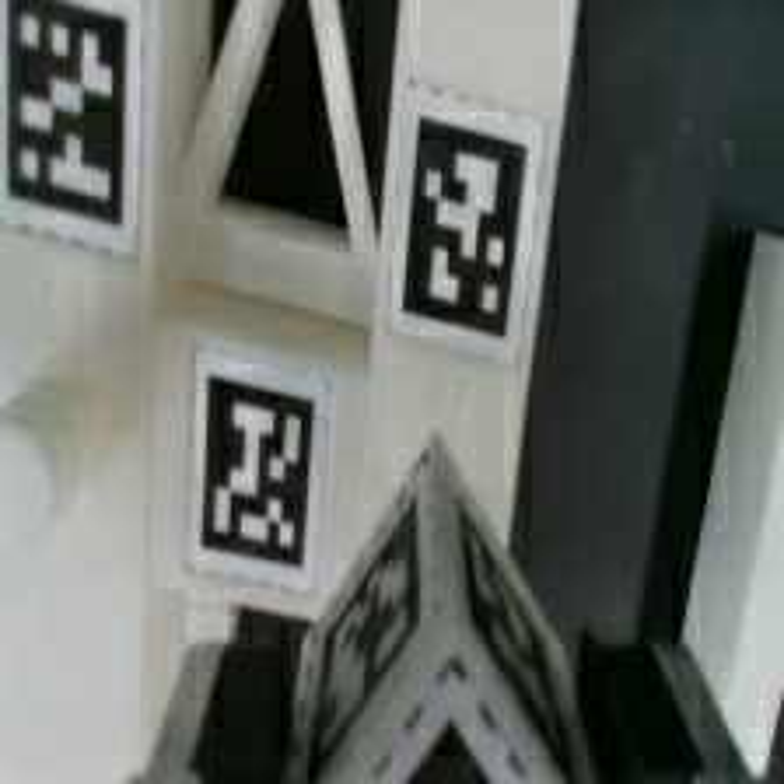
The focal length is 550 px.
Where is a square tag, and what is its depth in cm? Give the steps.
Pixel: (260, 432)
Opposite edges: (192, 464), (325, 474)
Span in the image = √((325 - 192)² + (474 - 464)²) = 133 px
Real span ≈ 2.5 cm
Depth = focal length · real span / span in the image = 550 · 2.5 / 133 = 10.3 cm
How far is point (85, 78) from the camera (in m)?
0.10
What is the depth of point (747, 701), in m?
0.20
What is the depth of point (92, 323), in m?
0.10
